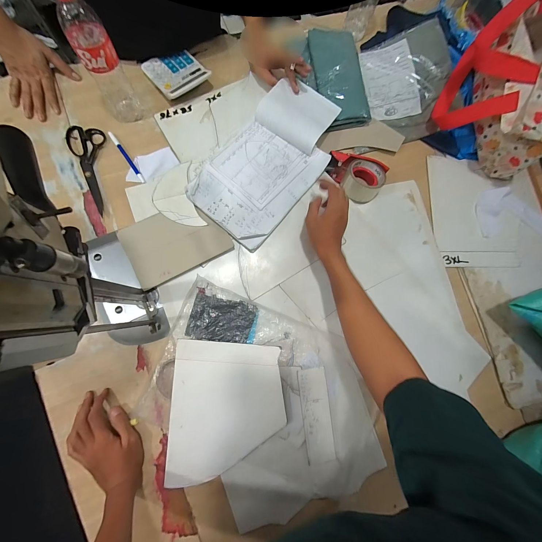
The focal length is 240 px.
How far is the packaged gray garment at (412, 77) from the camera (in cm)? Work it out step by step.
Edge pixels: (415, 13), (414, 141)
Real size ≈ 34.4 cm
Size in pixels = sqrt((415 - 414)^2 + (141 - 13)^2) = 128 px
Depth = focal length * real size / size in pixels = 240 * 34.4 / 128 = 64.5 cm
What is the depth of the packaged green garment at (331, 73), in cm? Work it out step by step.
Edge pixels: (320, 28), (341, 129)
Real size ≈ 26.8 cm
Size in pixels = sqrt((341 - 320)^2 + (129 - 28)^2) = 103 px
Depth = focal length * real size / size in pixels = 240 * 26.8 / 103 = 62.4 cm
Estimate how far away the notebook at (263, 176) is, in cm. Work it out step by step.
Edge pixels: (325, 97), (216, 223)
Real size ≈ 39.5 cm
Size in pixels = sqrt((325 - 216)^2 + (223 - 97)^2) = 167 px
Depth = focal length * real size / size in pixels = 240 * 39.5 / 167 = 56.8 cm
